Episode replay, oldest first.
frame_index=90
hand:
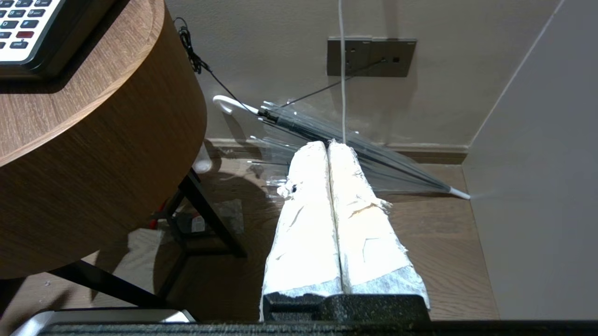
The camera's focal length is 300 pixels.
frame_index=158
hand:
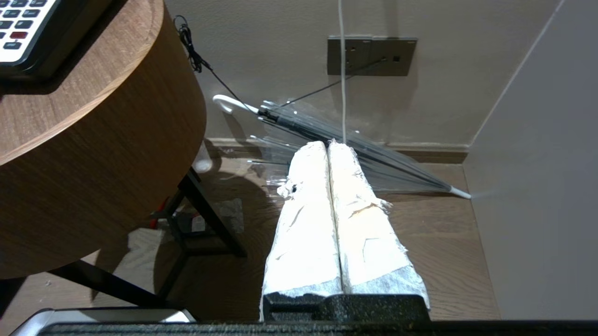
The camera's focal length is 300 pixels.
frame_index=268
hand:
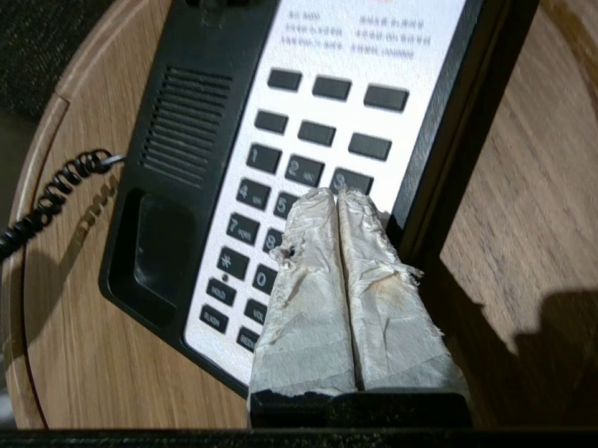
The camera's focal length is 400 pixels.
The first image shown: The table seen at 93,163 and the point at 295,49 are 47.1 cm apart.
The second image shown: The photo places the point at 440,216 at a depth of 81.2 cm.
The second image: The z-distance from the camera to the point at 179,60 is 35.4 cm.
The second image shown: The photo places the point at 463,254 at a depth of 75.1 cm.
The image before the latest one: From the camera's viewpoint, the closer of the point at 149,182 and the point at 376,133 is the point at 149,182.
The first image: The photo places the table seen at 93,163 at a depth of 27.1 cm.
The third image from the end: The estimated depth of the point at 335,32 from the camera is 59.2 cm.
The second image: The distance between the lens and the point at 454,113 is 75.0 cm.
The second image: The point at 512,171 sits 63.5 cm from the camera.
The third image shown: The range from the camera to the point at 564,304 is 14.2 cm.
